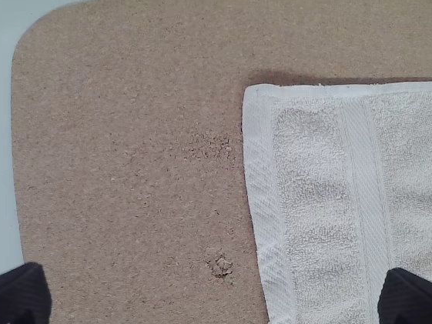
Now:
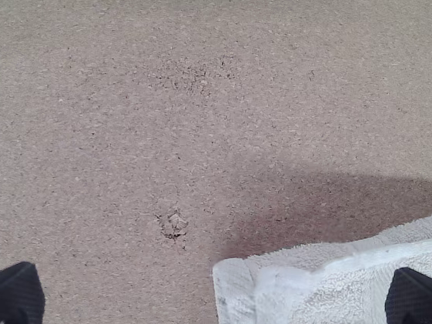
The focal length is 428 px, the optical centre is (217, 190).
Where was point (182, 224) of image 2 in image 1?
[227, 265]
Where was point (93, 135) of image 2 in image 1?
[145, 204]
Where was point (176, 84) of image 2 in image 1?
[206, 153]
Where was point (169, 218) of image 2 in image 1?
[217, 261]
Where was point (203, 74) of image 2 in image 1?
[227, 141]
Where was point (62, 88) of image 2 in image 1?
[112, 169]
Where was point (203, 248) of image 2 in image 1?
[247, 281]
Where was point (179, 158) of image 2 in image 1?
[218, 214]
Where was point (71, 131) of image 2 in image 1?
[126, 203]
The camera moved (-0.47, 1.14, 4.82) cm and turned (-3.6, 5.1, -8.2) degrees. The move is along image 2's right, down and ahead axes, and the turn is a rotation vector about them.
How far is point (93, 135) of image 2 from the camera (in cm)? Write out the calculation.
In image 1: (145, 204)
Lens distortion: too large to triangulate
Estimated depth ≈ 19.0 cm
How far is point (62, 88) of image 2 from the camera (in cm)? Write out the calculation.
In image 1: (112, 169)
Lens distortion: too large to triangulate
Estimated depth ≈ 18.8 cm
